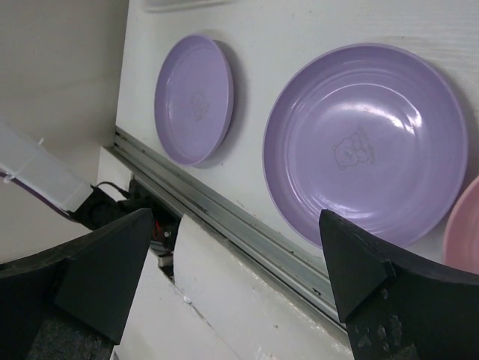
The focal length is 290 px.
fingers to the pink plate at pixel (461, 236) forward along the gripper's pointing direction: 3 cm
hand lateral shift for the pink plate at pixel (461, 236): right 17 cm
